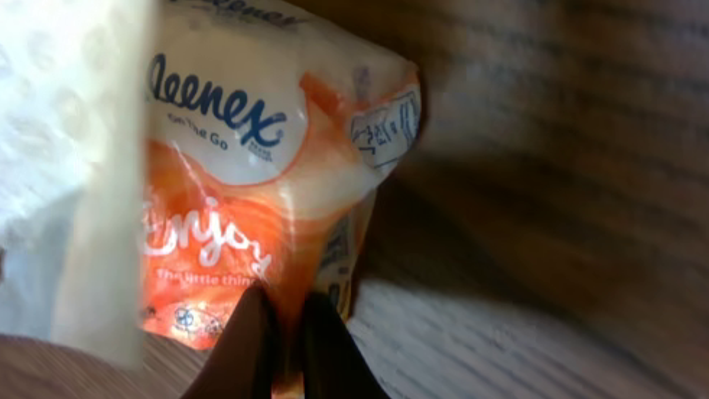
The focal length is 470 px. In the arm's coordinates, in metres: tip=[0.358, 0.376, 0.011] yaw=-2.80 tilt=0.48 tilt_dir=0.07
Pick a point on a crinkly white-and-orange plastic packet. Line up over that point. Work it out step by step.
Crinkly white-and-orange plastic packet: pixel (283, 100)
Going straight down, the gripper lands at: (299, 314)
Offset right in the image ≈ 0.001 m
Offset up in the image ≈ 0.046 m
Image right, in the arm's axes = (cos(yaw), sin(yaw)) = (cos(-2.80), sin(-2.80)) = (-0.942, -0.335)
Image up, in the arm's axes = (-sin(yaw), cos(yaw)) = (0.335, -0.942)
Move = offset right × image right + offset up × image up = 0.001 × (-0.942, -0.335) + 0.046 × (0.335, -0.942) = (0.014, -0.044) m
New position = tip + move = (0.358, 0.376) + (0.014, -0.044) = (0.372, 0.332) m
Length of the move = √(0.014² + (-0.044)²) = 0.046 m
Lined up already (within 0.02 m)? 0.046 ≥ 0.02, so no
